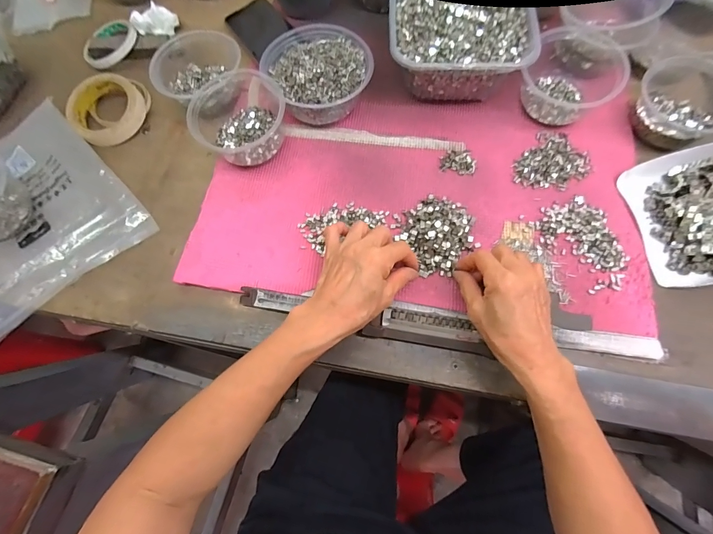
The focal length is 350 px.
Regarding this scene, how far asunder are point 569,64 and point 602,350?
15.06 inches

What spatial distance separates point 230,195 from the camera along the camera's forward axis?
0.438m

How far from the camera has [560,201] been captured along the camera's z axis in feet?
1.368

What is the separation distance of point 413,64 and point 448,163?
0.400 ft

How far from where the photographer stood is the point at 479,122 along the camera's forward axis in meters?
0.462

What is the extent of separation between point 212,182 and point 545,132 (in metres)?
0.431

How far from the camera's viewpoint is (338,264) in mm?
339

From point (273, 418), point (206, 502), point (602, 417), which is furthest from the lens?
point (273, 418)

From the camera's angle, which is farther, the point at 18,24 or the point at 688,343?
the point at 18,24

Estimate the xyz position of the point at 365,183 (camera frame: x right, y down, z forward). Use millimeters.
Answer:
(11, -104, 439)

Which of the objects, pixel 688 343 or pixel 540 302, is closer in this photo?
pixel 540 302

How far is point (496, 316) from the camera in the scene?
31.3cm

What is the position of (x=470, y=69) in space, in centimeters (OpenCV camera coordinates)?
(13.2, -22.9, 40.6)

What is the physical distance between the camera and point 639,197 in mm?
417

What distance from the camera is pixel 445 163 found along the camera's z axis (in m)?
0.440

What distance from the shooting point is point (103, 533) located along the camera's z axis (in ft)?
0.824

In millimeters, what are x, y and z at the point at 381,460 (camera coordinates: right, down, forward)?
(38, 296, 537)

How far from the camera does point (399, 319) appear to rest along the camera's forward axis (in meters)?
0.369

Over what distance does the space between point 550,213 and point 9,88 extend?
754 mm

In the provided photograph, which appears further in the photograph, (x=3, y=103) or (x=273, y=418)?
(x=273, y=418)

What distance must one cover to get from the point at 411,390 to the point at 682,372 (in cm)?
75.6

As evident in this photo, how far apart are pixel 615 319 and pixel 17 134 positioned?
0.775m

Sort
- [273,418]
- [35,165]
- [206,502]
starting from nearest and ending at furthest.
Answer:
[35,165] → [206,502] → [273,418]
